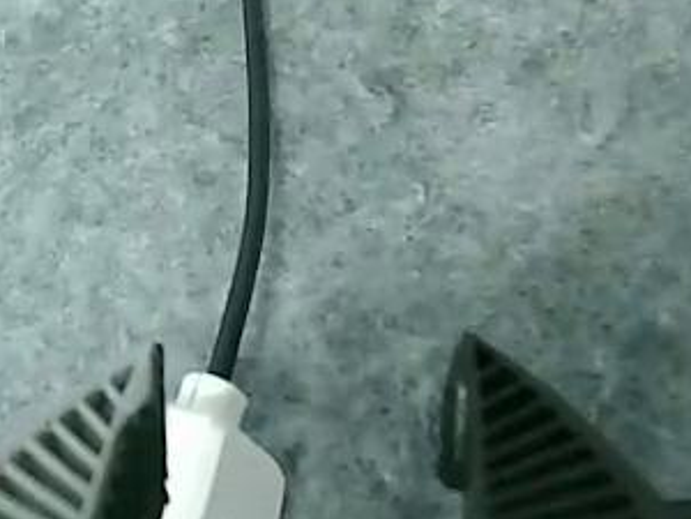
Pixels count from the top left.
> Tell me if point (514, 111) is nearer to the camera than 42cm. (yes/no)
Yes.
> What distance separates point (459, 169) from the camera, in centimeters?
Approx. 20.0cm.
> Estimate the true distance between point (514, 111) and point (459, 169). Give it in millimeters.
Approx. 15mm.
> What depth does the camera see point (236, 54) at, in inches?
Approx. 8.9in.
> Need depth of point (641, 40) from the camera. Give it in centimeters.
Approx. 19.7cm.
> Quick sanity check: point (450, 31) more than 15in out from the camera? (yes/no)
No.
